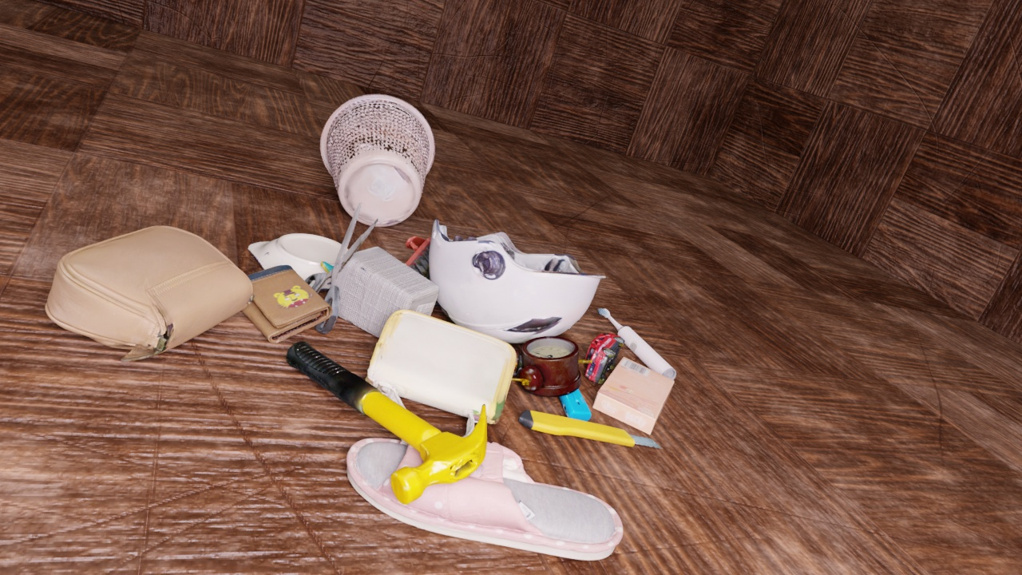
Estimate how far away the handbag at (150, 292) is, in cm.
80.3
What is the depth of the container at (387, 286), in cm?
98.9
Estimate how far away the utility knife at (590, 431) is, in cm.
89.7
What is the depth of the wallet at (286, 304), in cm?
91.9
